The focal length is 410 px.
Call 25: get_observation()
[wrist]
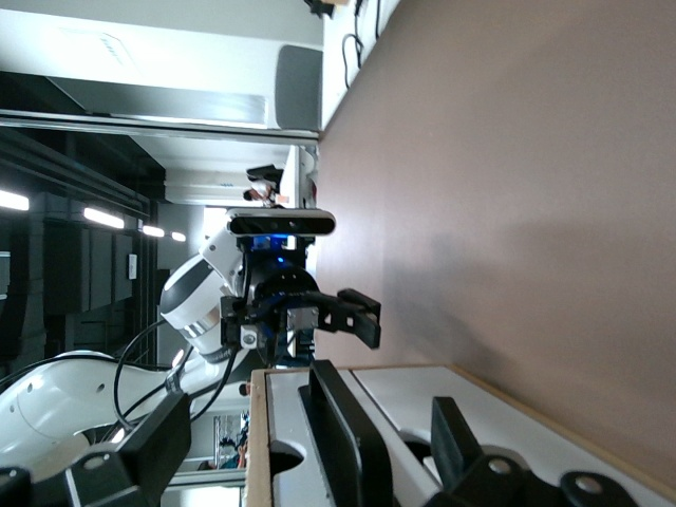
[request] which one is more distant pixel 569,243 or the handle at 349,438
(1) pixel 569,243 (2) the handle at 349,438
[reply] (1)
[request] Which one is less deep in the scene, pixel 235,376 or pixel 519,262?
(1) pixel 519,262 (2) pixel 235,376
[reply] (1)
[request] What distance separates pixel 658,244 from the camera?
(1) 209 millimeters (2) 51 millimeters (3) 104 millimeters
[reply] (1)
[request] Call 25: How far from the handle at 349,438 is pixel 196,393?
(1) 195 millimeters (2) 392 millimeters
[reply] (2)
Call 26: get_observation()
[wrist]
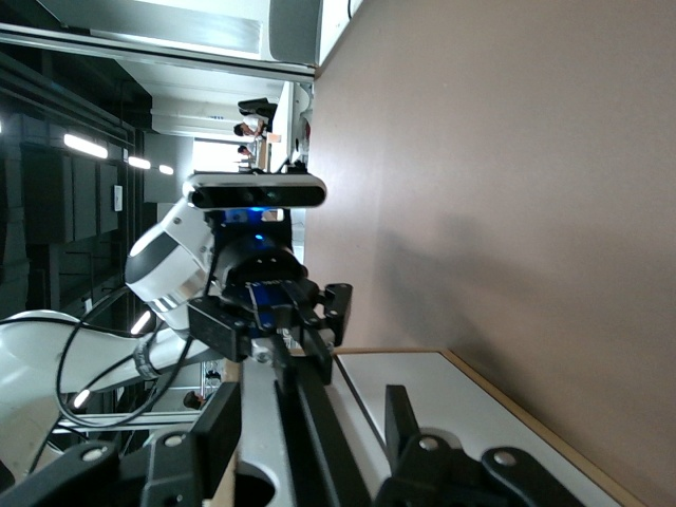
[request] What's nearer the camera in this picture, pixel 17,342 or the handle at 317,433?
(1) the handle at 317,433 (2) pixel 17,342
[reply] (1)
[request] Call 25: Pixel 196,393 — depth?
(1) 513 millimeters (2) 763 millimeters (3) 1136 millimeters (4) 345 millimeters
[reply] (1)
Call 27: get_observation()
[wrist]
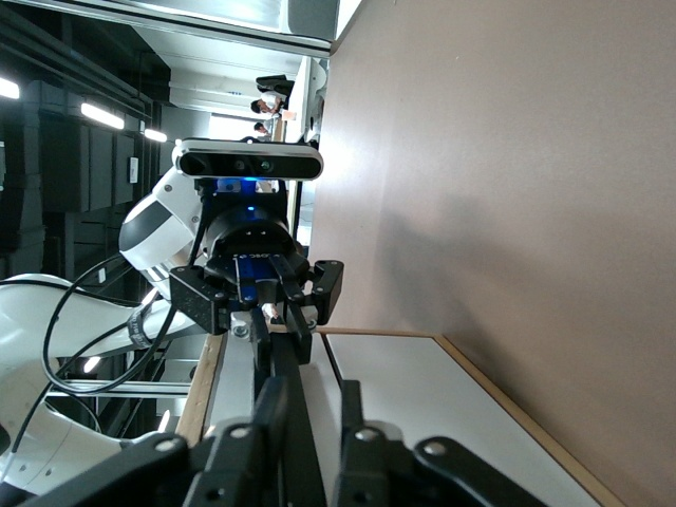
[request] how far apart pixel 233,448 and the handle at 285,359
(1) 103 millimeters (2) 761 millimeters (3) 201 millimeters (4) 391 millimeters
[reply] (1)
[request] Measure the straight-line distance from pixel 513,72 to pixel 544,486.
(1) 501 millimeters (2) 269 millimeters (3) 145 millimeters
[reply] (2)
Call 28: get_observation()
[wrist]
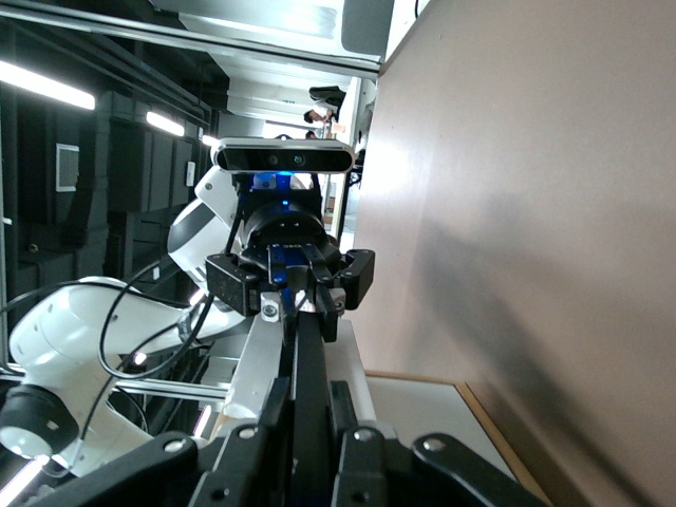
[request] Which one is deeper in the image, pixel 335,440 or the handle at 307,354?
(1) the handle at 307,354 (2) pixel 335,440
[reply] (1)
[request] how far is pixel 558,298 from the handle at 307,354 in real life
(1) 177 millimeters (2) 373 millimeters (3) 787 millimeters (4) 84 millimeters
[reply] (1)
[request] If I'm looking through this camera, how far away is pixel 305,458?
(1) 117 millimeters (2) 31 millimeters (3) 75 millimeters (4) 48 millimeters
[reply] (1)
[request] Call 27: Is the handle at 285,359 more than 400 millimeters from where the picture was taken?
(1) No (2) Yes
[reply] (1)
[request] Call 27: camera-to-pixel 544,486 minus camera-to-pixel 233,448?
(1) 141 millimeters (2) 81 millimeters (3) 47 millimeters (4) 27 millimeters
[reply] (2)
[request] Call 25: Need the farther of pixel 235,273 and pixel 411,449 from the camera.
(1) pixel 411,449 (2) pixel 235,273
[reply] (2)
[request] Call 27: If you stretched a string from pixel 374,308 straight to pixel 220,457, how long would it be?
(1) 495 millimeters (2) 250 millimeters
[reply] (1)
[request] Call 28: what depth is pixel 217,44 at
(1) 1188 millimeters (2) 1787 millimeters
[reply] (1)
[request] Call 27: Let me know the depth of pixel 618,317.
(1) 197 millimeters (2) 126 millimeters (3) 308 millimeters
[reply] (1)
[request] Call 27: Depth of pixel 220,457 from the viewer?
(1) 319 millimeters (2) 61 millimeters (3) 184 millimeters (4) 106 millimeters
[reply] (4)
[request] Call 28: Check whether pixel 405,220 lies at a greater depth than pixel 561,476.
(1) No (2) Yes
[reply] (2)
